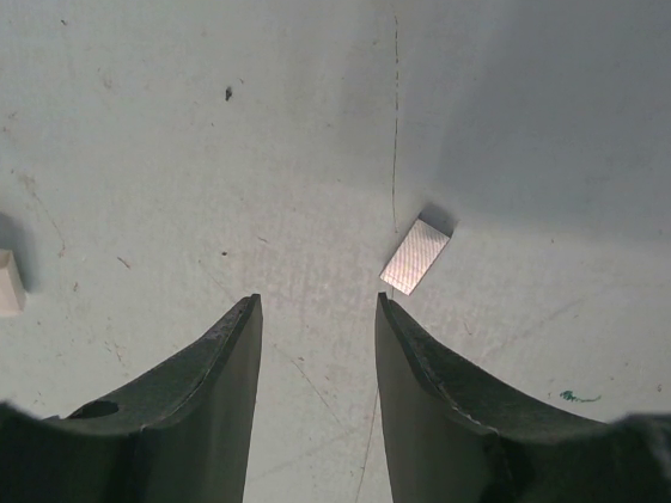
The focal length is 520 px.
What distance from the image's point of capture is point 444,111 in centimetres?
15.4

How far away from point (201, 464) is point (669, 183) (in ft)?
0.459

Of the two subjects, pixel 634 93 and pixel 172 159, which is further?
pixel 172 159

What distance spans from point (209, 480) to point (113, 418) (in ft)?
0.065

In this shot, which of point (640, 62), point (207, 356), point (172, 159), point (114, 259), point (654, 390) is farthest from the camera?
point (114, 259)

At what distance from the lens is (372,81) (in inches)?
6.21

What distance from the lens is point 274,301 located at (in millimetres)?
205

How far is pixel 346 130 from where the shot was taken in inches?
6.58

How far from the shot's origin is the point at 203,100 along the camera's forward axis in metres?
0.180

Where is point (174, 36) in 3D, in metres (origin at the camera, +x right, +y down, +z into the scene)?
(-0.055, -0.073, 0.174)

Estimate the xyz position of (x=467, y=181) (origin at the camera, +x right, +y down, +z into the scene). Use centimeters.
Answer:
(4.1, -2.2, 16.1)

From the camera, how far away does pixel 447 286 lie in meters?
0.177

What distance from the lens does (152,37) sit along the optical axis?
17.6cm

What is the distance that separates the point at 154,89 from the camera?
0.605ft

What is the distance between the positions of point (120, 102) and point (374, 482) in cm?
18.9

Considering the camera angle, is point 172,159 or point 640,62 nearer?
point 640,62

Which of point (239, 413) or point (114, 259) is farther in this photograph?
point (114, 259)

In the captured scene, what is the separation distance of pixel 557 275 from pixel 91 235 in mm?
189

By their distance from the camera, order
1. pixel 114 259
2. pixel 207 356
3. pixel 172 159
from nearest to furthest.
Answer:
pixel 207 356 → pixel 172 159 → pixel 114 259

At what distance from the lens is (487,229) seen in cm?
16.5

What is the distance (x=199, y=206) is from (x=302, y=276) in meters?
0.049

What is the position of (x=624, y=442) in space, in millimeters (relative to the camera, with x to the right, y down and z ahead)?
(19, 12, 34)

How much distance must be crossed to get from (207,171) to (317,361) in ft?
0.285
